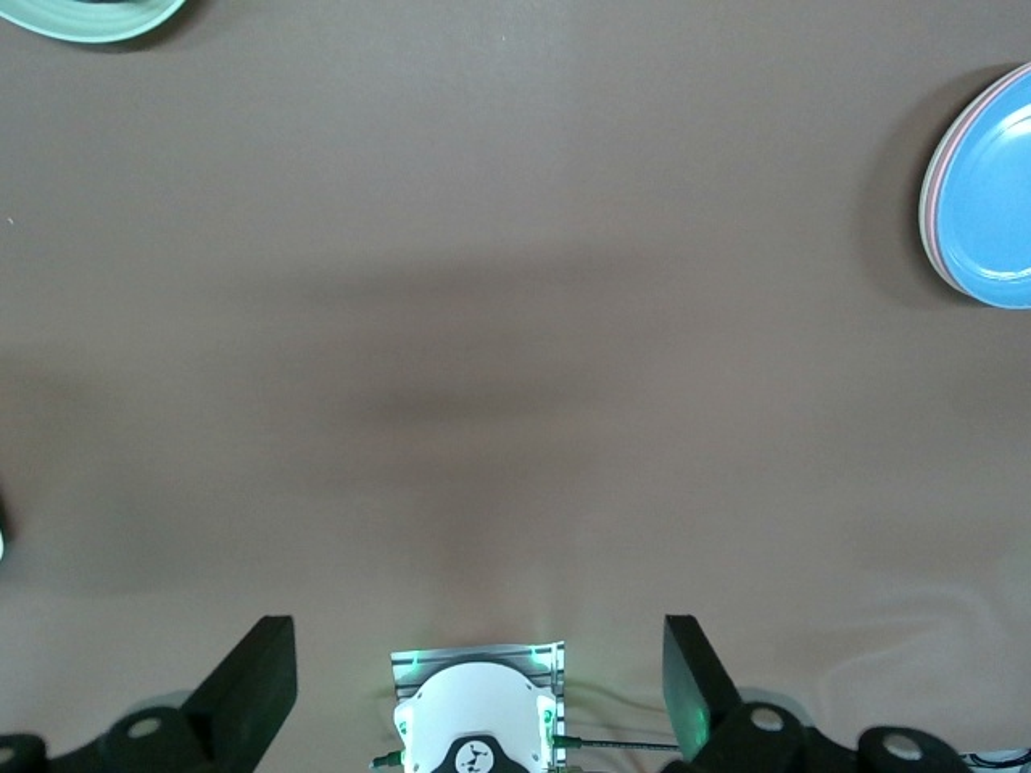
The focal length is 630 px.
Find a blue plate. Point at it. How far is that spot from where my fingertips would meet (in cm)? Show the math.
Where the fingertips would meet: pixel (481, 629), depth ≈ 16.4 cm
Blue plate: pixel (997, 181), depth ≈ 52.7 cm
Ahead = object depth - fingertip depth = 52.7 - 16.4 = 36.3 cm
Right of the fingertips ≈ 41.7 cm
Down from the fingertips ≈ -24.3 cm
Distance = sqrt(ahead^2 + right^2 + down^2) = sqrt(36.3^2 + 41.7^2 + (-24.3)^2) = 60.4 cm
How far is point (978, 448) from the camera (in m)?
0.645
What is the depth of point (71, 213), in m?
0.484
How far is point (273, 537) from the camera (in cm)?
61.6
